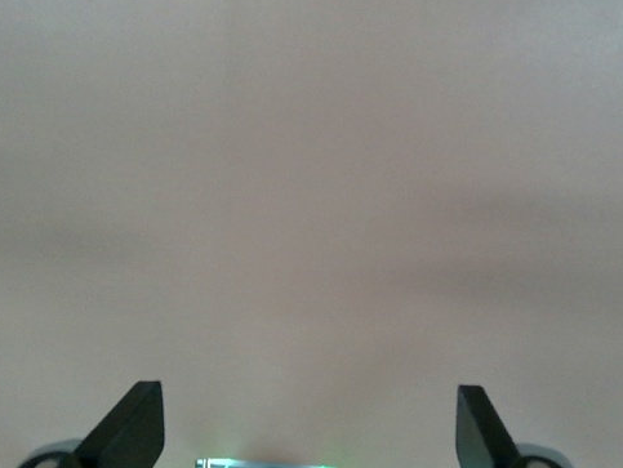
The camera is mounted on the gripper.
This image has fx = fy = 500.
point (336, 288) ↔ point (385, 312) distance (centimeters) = 7.0
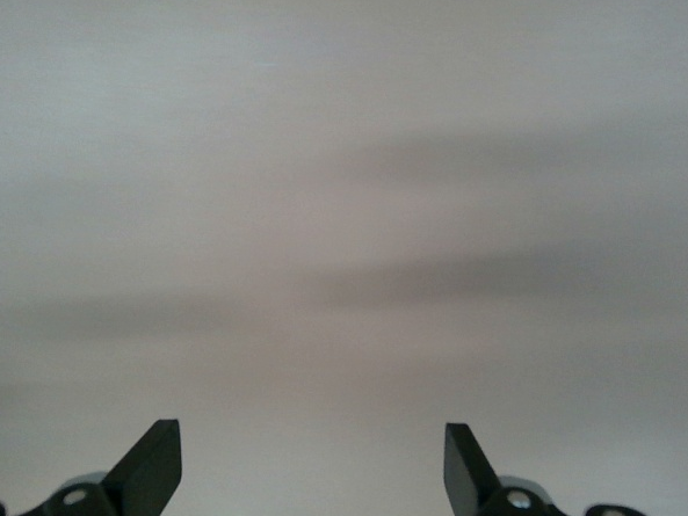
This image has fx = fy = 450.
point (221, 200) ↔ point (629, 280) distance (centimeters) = 32.1
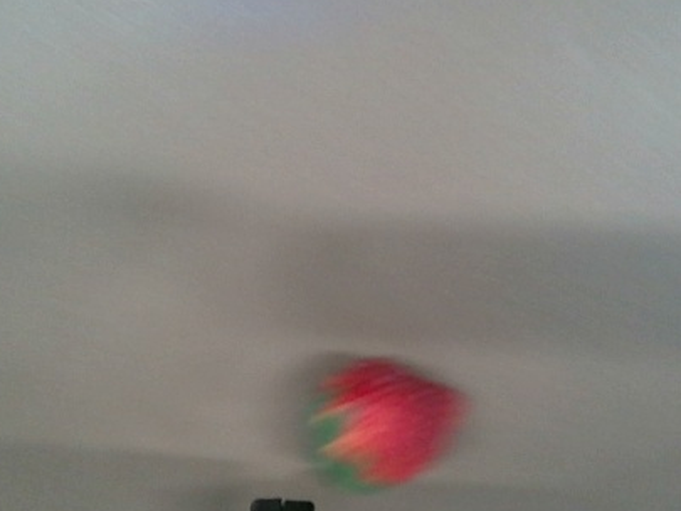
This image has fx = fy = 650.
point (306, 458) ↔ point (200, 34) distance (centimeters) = 11.3
